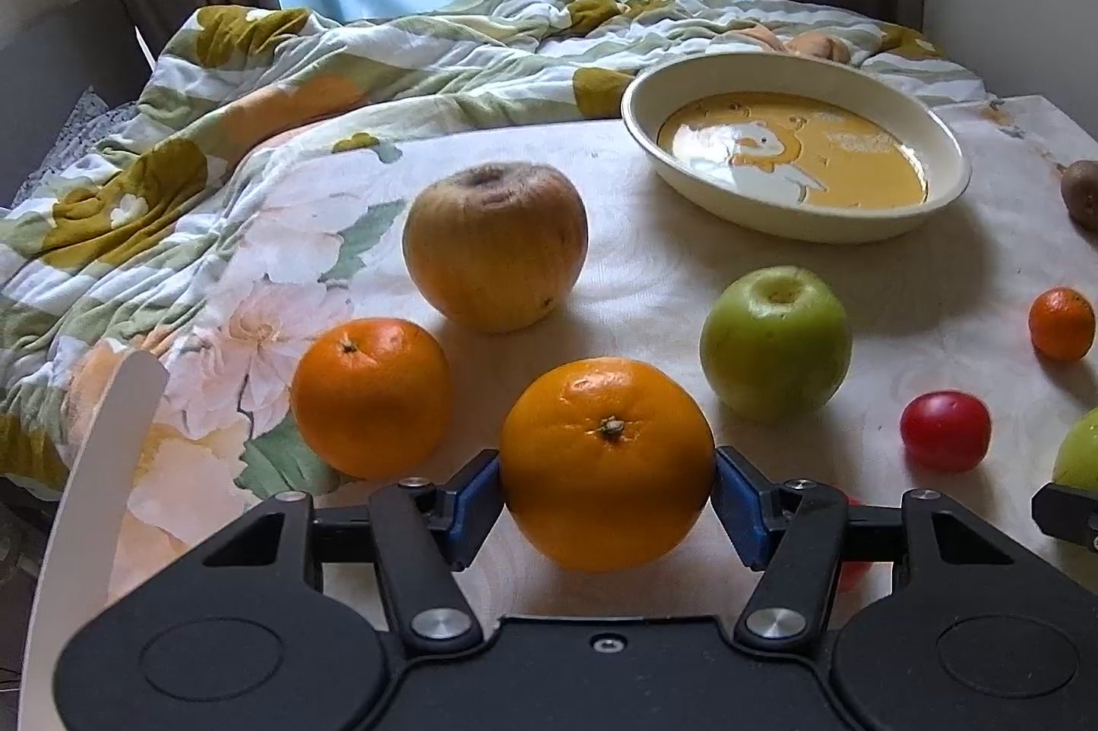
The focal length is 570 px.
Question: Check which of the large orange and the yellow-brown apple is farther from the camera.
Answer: The yellow-brown apple.

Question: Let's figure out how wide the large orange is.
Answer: 2.1 in.

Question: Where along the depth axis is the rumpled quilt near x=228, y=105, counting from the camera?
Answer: 27.7 in.

